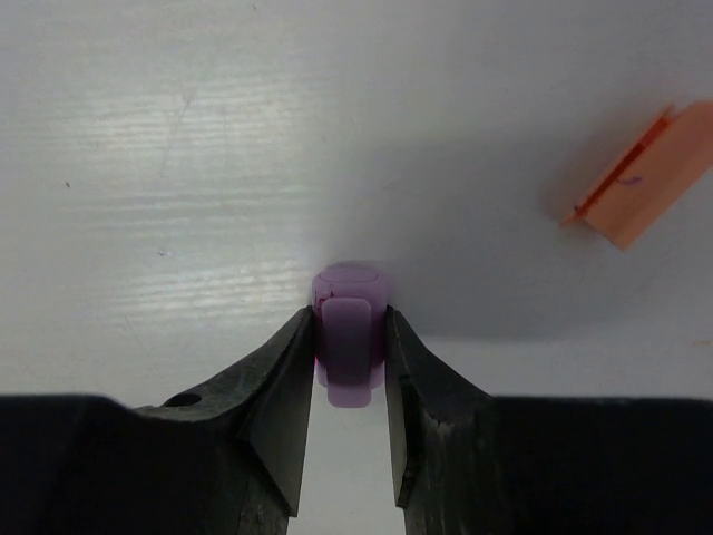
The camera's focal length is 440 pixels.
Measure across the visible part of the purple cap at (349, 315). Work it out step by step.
True span ≈ 4.9 cm
Edge pixels: (349, 262), (349, 406)
Apparent span = 406 - 262 = 144 px
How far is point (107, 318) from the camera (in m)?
0.158
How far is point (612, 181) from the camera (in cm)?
11.5
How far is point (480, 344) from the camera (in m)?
0.152
